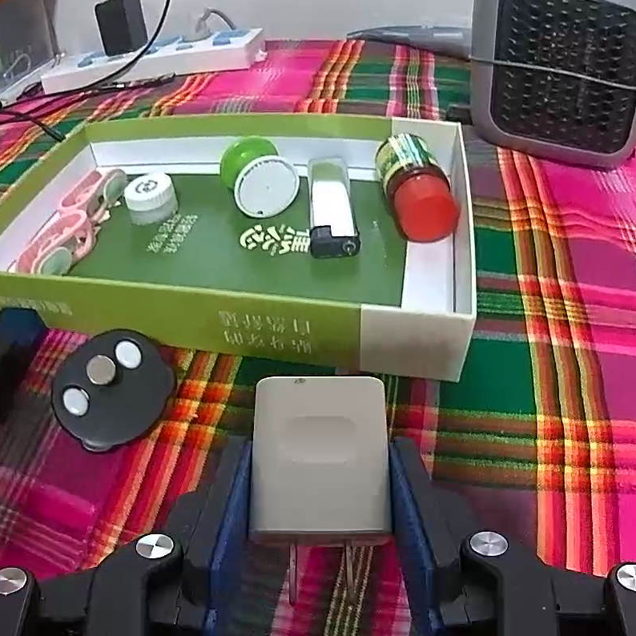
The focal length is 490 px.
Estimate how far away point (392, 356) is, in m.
0.172
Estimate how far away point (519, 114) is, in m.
0.264
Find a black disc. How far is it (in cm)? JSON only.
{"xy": [111, 392], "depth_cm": 16.4}
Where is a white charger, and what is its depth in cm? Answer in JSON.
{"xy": [321, 459], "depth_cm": 10.9}
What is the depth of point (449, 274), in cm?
21.3
